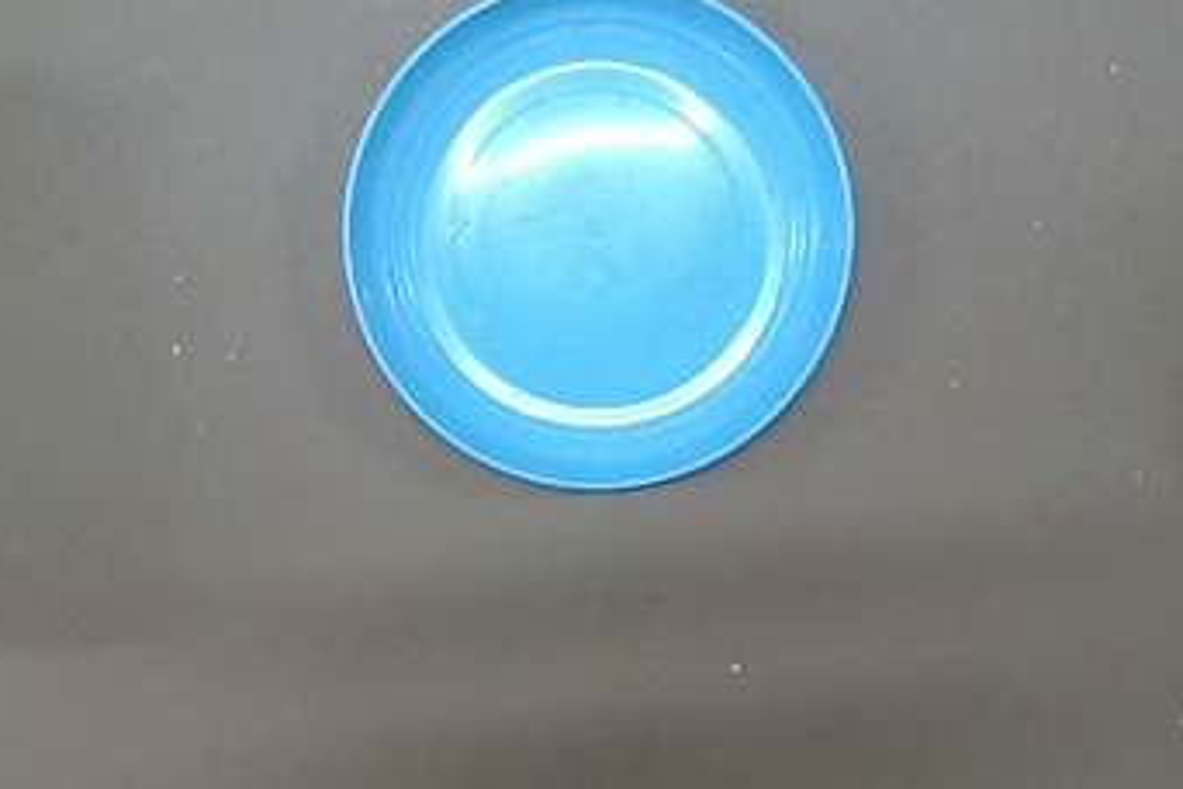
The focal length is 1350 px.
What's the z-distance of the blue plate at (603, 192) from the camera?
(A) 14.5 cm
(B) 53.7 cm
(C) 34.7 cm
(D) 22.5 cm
B
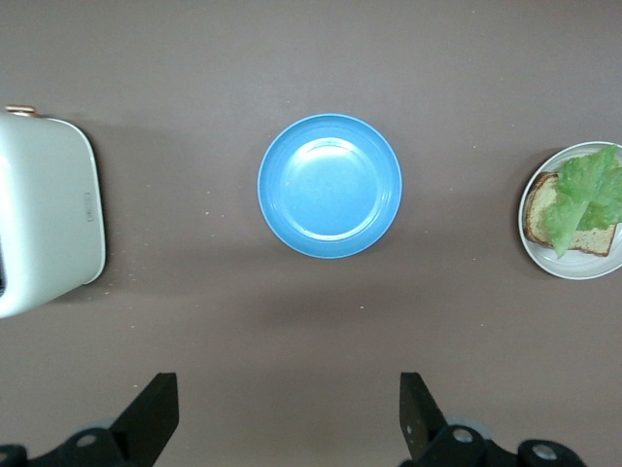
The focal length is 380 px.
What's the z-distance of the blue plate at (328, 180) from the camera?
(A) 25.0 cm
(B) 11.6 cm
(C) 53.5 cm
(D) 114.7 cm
C
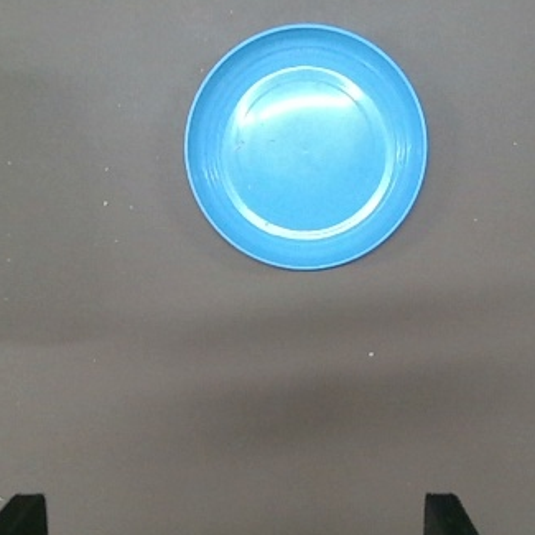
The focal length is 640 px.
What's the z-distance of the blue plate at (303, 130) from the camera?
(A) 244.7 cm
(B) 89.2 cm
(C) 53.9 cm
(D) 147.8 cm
C
